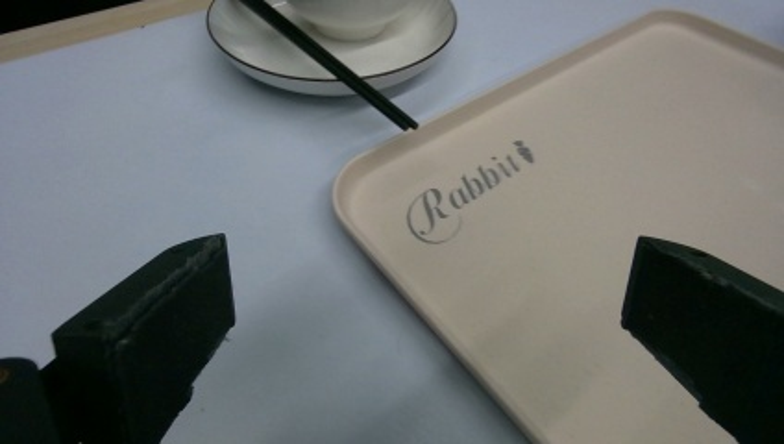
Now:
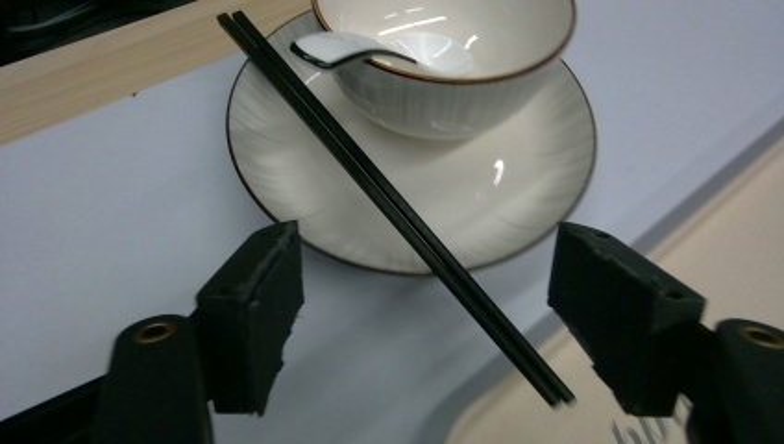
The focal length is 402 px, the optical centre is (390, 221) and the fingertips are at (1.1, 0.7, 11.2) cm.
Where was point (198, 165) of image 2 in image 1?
[187, 62]
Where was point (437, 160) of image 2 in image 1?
[359, 50]
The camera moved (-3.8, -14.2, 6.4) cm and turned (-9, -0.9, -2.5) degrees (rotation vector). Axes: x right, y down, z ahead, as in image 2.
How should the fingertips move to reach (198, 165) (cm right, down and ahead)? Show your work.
In image 1: (187, 62)
Lens distortion: small
Without the rotation = (187, 62) rotated by (9, 0.9, 2.5) degrees = (188, -24)
Disparity in y = -24 - 165 = -189 px
Pixels from centre = -24 - 221 = -245 px
Depth = (focal length * move down - pixels from centre * move ahead) / disparity = (402 * (-14.2) - (-245) * 6.4) / (-189) = (-5708.4 - (-1568)) / (-189) = -4140.4 / (-189) = 21.9 cm
Right of the camera = (x - centre x) * depth / focal length = (198 - 390) * 21.9 / 402 = -10.5 cm
Down from the camera = (y - centre y) * depth / focal length = (165 - 221) * 21.9 / 402 = -3.1 cm
Offset = (right, down, depth) - fingertips = (-10.5, -3.1, 21.9) - (1.1, 0.7, 11.2) = (-11.6, -3.8, 10.7) cm
Is that point where the fingertips would close? no
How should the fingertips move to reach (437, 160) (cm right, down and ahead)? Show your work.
In image 1: (359, 50)
Lens distortion: small
Without the rotation = (359, 50) rotated by (9, 0.9, 2.5) degrees = (373, -32)
Disparity in y = -32 - 160 = -192 px
Pixels from centre = -32 - 221 = -253 px
Depth = (focal length * move down - pixels from centre * move ahead) / disparity = (402 * (-14.2) - (-253) * 6.4) / (-192) = (-5708.4 - (-1619.2)) / (-192) = -4089.2 / (-192) = 21.3 cm
Right of the camera = (x - centre x) * depth / focal length = (437 - 390) * 21.3 / 402 = 2.5 cm
Down from the camera = (y - centre y) * depth / focal length = (160 - 221) * 21.3 / 402 = -3.2 cm
Offset = (right, down, depth) - fingertips = (2.5, -3.2, 21.3) - (1.1, 0.7, 11.2) = (1.4, -3.9, 10.1) cm
Is that point where the fingertips would close? no
